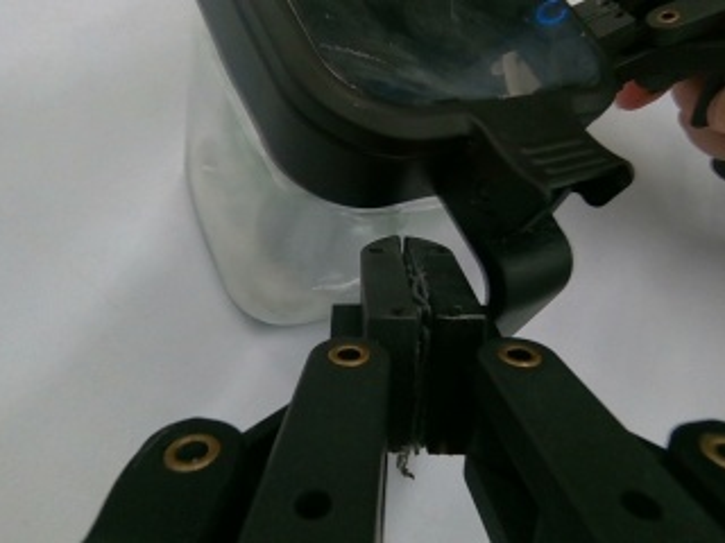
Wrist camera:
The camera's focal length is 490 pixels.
### the depth at the spot at pixel (388, 342)? No need to be exact.
Looks like 0.08 m.

### The spot at pixel (161, 385) is further than the spot at pixel (590, 440) by how much? No need to be exact.
0.07 m.

### am i right that the spot at pixel (483, 252) is further from camera than the spot at pixel (329, 265)
Write 1 for yes and 0 for no.
0

